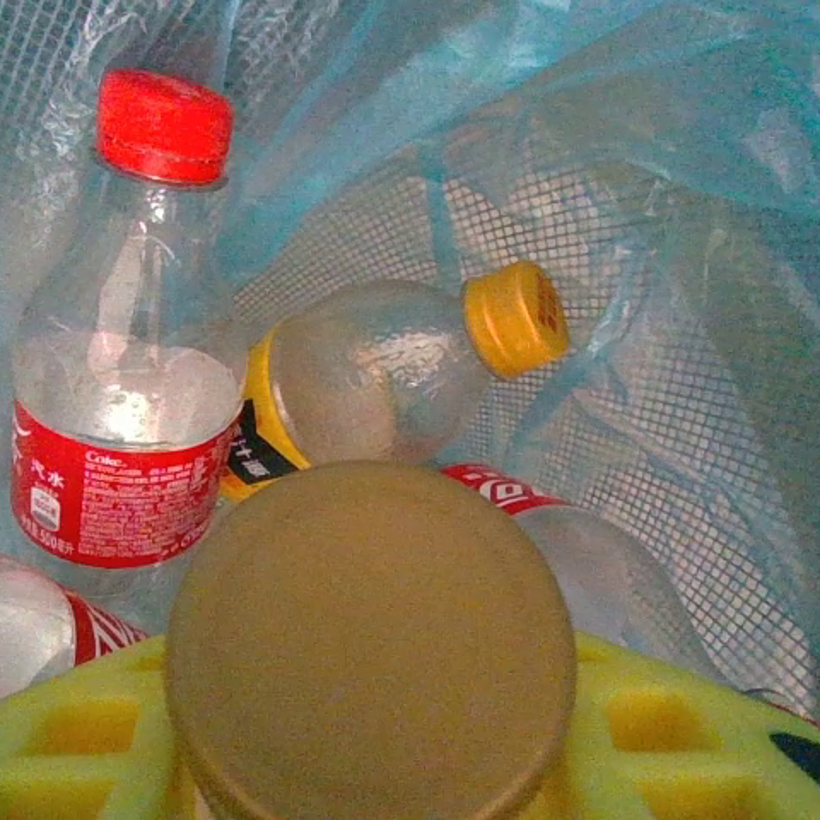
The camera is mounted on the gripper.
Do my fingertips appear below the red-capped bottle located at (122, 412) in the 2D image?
Yes.

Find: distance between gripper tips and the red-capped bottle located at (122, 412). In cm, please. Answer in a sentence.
The distance separating the red-capped bottle located at (122, 412) from the fingertips is 10.6cm.

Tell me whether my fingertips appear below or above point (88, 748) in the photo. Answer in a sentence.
The fingertips appear above point (88, 748) in the photo.

